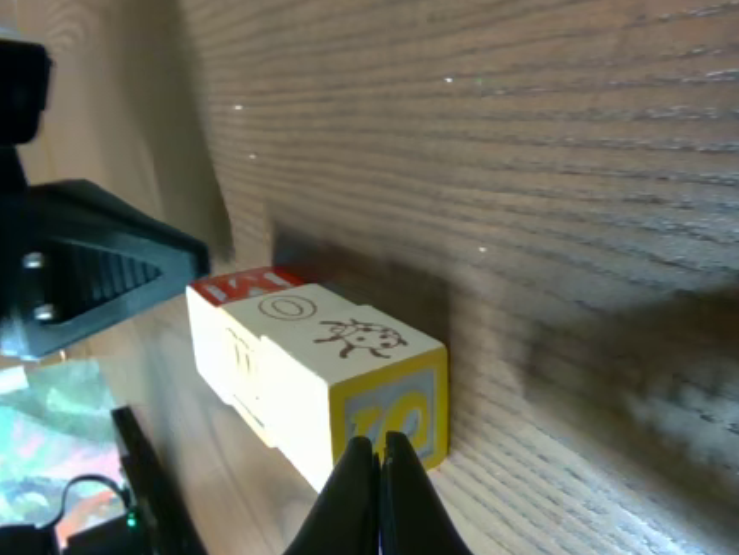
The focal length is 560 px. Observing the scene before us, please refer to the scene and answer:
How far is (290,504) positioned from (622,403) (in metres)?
0.174

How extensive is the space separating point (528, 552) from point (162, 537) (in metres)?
0.431

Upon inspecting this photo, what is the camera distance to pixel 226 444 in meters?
0.297

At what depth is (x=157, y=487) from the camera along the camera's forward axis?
1.651ft

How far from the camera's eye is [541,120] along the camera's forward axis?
8.5 centimetres

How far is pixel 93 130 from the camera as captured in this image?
0.457m

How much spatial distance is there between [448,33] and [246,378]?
0.091m

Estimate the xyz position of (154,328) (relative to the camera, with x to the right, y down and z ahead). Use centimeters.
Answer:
(-15.7, 3.7, 40.2)

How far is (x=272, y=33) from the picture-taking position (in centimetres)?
15.4

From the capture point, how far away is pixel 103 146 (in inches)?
16.71

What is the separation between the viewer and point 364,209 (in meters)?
0.132

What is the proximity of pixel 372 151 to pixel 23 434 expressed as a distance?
3.526 ft

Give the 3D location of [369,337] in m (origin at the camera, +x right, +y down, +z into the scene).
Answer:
(0.000, 0.013, 0.121)

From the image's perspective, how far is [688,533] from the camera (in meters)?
0.078

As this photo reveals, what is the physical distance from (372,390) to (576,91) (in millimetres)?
63

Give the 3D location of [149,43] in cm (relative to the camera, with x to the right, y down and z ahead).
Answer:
(-10.4, -11.0, 25.9)

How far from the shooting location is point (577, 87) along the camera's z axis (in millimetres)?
79

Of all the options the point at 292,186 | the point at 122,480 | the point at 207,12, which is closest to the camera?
the point at 292,186

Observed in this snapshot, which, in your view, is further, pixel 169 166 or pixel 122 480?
pixel 122 480

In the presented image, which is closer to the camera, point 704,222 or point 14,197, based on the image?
point 704,222

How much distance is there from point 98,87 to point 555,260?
40.2 cm

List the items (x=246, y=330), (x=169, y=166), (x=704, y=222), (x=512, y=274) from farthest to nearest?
(x=169, y=166) > (x=246, y=330) > (x=512, y=274) > (x=704, y=222)
